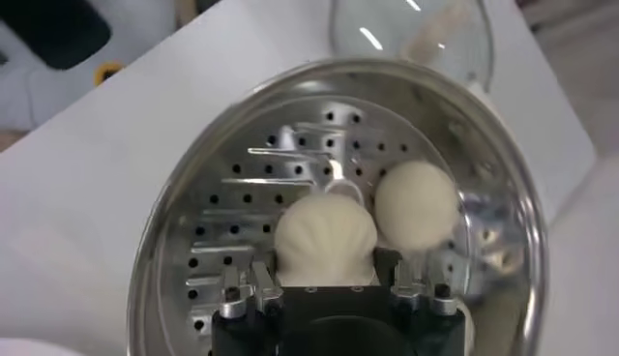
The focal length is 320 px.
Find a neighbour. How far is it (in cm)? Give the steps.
Location: (416, 204)
Edge pixels: (405, 162), (427, 249)
Size in the image = sqrt((427 - 405)**2 + (249 - 162)**2) = 90 px
Physical size ~ 7.6 cm
Depth = focal length * physical size / size in the image = 320 * 7.6 / 90 = 27.0 cm
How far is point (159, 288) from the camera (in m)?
0.21
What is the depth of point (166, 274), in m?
0.22
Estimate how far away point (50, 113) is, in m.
0.76
